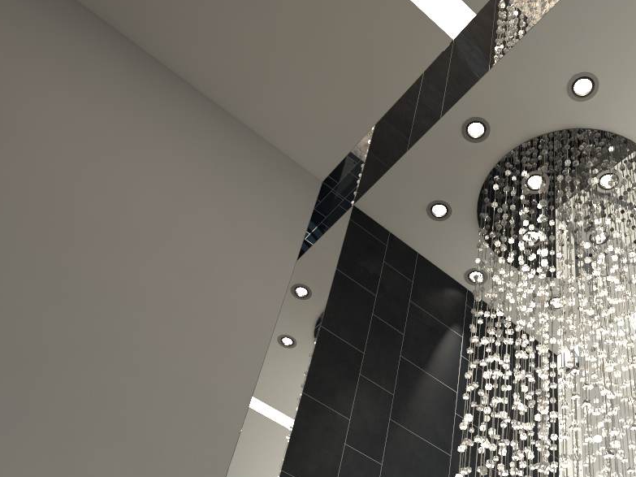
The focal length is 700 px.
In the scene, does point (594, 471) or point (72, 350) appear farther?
point (594, 471)

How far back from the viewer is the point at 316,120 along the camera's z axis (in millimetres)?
5154

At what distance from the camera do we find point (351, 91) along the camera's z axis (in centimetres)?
496

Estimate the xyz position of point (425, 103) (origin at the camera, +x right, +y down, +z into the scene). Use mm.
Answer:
(716, -872, 4892)

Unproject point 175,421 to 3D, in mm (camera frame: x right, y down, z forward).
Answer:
(-743, 936, 3554)

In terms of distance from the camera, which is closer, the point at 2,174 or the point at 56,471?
the point at 56,471

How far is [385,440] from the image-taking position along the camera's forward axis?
14.2ft

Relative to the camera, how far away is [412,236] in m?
5.61

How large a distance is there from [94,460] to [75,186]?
5.25 ft

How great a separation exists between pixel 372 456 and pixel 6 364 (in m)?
2.14

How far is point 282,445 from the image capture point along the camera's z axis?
384 cm

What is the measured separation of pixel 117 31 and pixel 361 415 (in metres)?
2.99

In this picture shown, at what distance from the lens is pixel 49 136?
419 centimetres

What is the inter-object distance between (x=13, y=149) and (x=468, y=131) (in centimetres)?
283

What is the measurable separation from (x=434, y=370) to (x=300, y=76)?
2.21m

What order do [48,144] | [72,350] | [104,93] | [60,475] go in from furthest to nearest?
[104,93] → [48,144] → [72,350] → [60,475]

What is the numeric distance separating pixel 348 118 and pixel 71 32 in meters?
1.81

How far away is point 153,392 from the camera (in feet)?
11.8

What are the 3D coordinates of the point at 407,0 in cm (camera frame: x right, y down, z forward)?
(54, -138, 451)

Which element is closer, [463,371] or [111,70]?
[111,70]

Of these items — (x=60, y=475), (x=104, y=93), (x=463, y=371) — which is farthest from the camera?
(x=463, y=371)

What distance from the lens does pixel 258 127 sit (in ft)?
17.3

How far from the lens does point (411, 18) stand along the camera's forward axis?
4.57 metres
